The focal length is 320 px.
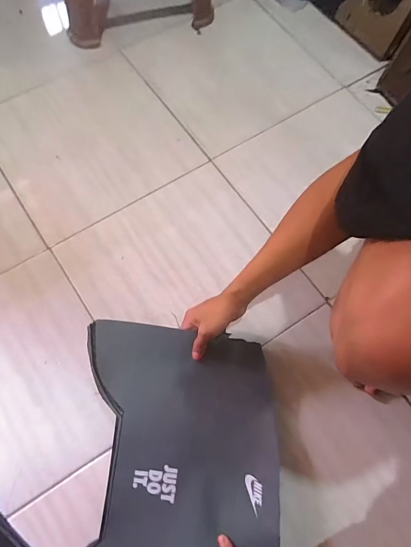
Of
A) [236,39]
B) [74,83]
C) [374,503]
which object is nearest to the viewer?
[374,503]

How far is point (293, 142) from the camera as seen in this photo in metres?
0.789

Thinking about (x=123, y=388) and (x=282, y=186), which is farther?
(x=282, y=186)

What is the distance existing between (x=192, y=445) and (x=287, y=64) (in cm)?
91.1

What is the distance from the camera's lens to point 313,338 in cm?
60.3

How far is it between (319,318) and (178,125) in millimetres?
525

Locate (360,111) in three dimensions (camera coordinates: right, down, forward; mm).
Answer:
(348, -355, 835)

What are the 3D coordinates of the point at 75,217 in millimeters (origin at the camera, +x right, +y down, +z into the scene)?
(-272, -105, 652)

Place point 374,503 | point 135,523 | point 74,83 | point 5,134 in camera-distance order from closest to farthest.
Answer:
point 135,523, point 374,503, point 5,134, point 74,83

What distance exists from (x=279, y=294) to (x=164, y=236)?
0.262 m

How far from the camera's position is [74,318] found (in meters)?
0.578

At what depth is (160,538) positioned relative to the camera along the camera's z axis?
0.397 m

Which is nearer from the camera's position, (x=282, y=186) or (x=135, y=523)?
(x=135, y=523)

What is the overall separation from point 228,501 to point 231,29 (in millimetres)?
1061

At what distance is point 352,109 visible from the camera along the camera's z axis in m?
0.836

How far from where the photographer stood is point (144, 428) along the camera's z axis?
1.569 ft

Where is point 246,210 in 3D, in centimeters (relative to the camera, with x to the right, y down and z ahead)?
(8.1, -12.1, 71.0)

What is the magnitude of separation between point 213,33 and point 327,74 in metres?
0.298

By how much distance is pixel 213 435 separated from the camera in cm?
49.3

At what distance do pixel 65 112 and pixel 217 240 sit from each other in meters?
0.453

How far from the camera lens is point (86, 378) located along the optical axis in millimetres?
533

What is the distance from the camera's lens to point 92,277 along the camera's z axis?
0.590m

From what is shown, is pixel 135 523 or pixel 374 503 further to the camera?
pixel 374 503
